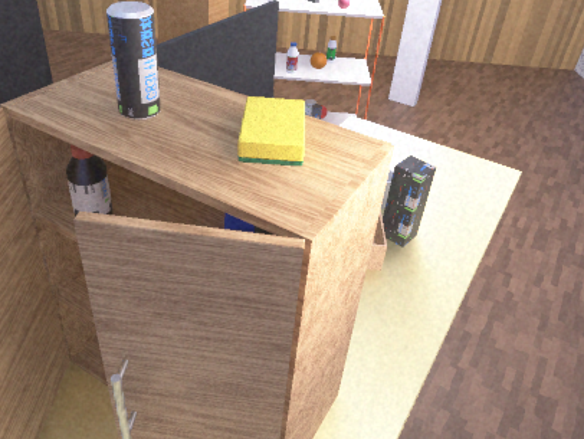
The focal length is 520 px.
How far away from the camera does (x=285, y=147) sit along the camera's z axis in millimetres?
571

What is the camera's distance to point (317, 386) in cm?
76.6

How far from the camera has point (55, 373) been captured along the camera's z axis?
897 mm

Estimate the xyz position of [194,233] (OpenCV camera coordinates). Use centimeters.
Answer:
(-9.1, 1.3, 48.2)

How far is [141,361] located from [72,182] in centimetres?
26.1

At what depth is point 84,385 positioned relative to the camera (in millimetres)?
934

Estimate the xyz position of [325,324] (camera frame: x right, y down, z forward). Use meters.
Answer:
(0.042, 0.132, 0.668)

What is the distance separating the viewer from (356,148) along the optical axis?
62.8 centimetres

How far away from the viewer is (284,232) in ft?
1.648

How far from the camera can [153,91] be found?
62.5cm

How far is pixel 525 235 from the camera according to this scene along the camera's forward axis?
2697 mm
